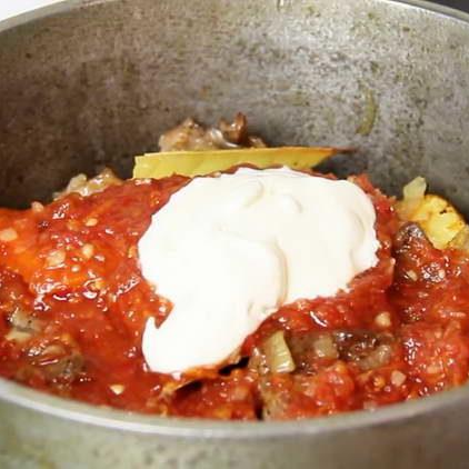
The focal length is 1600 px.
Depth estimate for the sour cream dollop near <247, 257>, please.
About 17.4 in.
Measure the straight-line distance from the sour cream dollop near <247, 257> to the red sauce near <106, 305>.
1.8 in or so.
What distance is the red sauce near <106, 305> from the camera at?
18.0 in or so.
